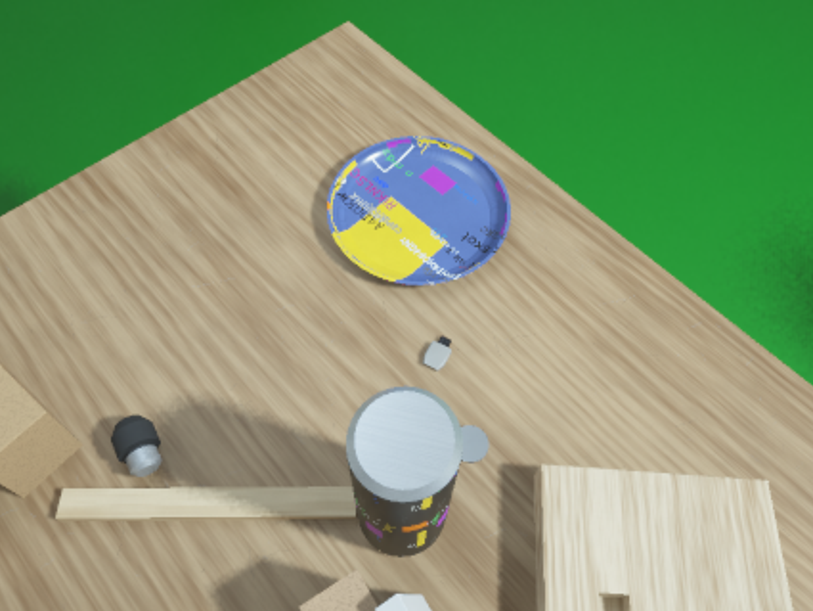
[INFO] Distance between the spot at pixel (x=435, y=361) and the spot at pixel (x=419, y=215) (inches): 4.8
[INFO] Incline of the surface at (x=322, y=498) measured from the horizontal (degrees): 0
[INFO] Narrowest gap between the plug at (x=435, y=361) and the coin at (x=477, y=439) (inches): 1.6
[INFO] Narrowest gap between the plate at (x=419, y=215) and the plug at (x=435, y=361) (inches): 1.4
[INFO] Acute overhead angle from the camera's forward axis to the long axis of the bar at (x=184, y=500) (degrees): 89
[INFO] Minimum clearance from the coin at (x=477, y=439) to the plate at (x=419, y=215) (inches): 4.0
